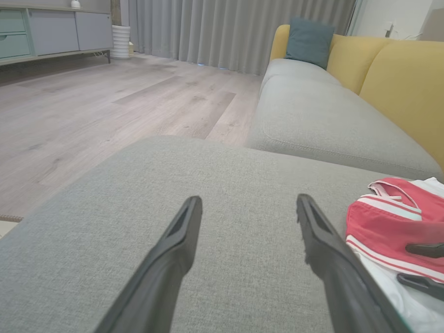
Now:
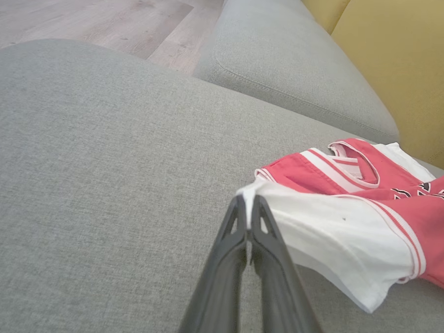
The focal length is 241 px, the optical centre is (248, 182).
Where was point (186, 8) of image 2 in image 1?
[230, 95]
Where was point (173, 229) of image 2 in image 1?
[260, 245]
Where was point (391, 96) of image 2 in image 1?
[426, 138]
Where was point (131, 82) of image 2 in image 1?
[213, 158]
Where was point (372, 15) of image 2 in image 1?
[393, 73]
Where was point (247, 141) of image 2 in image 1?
[300, 188]
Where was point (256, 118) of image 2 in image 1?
[304, 171]
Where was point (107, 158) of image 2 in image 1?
[212, 205]
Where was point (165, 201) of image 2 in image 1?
[252, 229]
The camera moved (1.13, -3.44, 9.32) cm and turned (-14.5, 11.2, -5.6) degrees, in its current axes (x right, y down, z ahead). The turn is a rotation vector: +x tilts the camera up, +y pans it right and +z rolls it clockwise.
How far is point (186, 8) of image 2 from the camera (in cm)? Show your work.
Match in image 1: (230, 95)
Lens distortion: small
Corrected for the turn = (230, 95) rotated by (14.5, -11.2, 5.6) degrees = (189, 8)
Parallax in x = 189 − 186 = 3 px, too small to triangulate
Estimated depth ≈ 181.2 cm
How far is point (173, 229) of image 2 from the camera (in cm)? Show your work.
Match in image 1: (260, 245)
Lens distortion: small
Corrected for the turn = (260, 245) rotated by (14.5, -11.2, 5.6) degrees = (210, 181)
Parallax in y = 181 − 229 = -48 px
Pixels from centre = 181 − 182 = -1 px
Depth = (focal length × move down − pixels from centre × move ahead) / parallax = (241 × (-3.44) − (-1) × 9.32) / (-48) = (-829.04 − (-9.32)) / (-48) = -819.72 / (-48) = 17.1 cm
